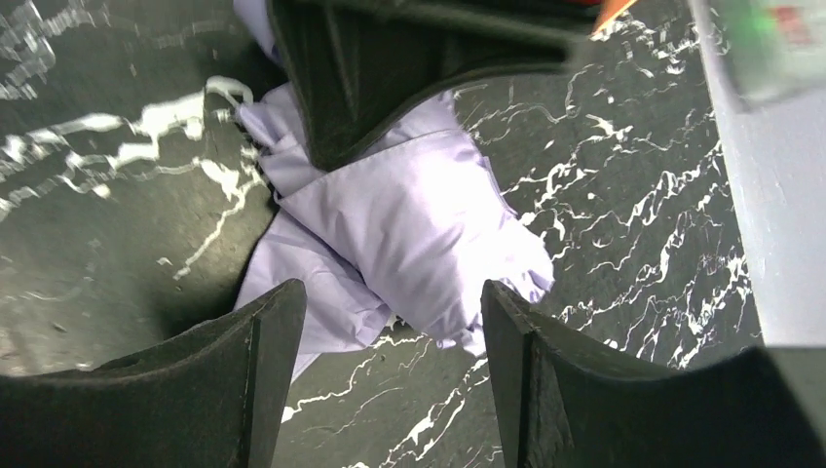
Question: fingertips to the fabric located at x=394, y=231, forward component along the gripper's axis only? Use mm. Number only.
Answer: 30

